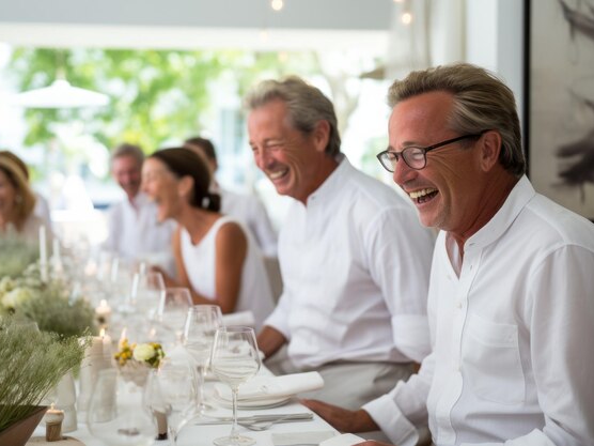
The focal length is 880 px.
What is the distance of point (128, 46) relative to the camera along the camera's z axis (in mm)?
7377

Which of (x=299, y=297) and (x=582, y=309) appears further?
(x=299, y=297)

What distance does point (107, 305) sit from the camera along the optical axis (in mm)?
2906

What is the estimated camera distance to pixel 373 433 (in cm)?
239

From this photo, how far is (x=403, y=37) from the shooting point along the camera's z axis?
18.9 ft

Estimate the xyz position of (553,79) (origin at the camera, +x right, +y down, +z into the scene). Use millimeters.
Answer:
(1228, -684, 4223)

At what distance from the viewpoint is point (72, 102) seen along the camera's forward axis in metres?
8.59

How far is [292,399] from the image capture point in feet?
6.98

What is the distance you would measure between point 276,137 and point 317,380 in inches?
46.0

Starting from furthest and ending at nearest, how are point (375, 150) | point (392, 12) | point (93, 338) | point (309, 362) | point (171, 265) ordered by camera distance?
point (375, 150)
point (392, 12)
point (171, 265)
point (309, 362)
point (93, 338)

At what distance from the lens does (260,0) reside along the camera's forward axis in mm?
6688

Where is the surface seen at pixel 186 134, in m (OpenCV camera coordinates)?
(-2.20, -1.77, 17.50)

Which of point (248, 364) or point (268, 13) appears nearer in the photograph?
point (248, 364)

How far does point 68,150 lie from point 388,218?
49.5 feet

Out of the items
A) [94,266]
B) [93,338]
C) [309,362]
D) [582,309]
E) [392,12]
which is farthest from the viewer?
[392,12]

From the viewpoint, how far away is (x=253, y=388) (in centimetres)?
211

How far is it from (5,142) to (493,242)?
15426 millimetres

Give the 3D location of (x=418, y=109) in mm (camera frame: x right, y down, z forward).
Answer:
(269, -251, 1956)

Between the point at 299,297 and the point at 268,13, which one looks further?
the point at 268,13

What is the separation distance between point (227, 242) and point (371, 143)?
889 cm

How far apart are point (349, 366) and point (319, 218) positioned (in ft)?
1.65

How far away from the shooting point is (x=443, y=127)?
1926 millimetres

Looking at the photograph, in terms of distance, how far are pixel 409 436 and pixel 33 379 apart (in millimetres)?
1224
